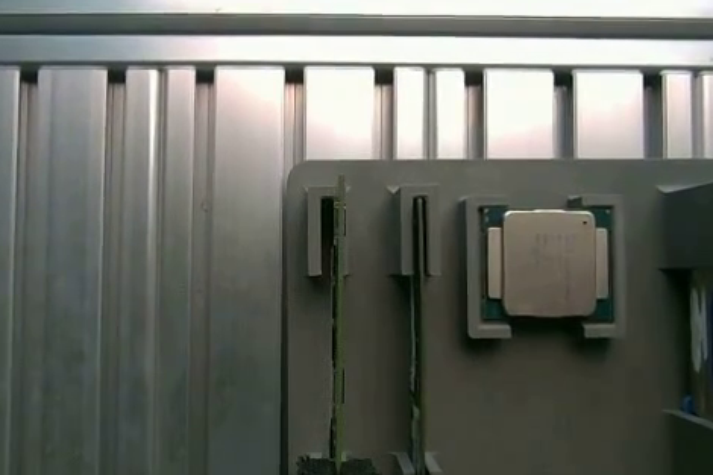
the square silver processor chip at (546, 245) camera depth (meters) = 0.238
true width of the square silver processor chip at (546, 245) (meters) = 0.037
